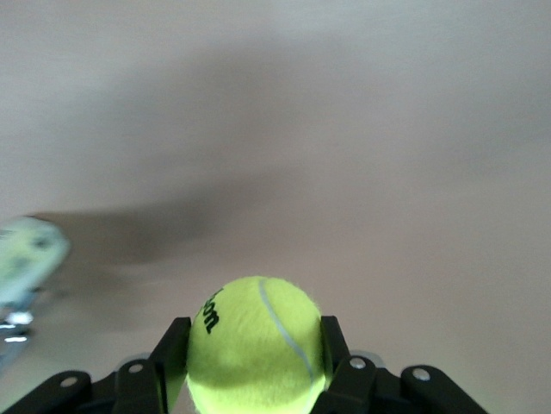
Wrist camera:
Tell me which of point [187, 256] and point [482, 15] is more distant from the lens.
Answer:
point [187, 256]
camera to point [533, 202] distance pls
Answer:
approximately 0.365 metres
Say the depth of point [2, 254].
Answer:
approximately 0.347 metres
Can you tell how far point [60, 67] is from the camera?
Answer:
approximately 0.329 metres
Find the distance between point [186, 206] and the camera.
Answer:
approximately 0.395 metres
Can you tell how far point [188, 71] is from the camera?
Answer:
approximately 0.323 metres
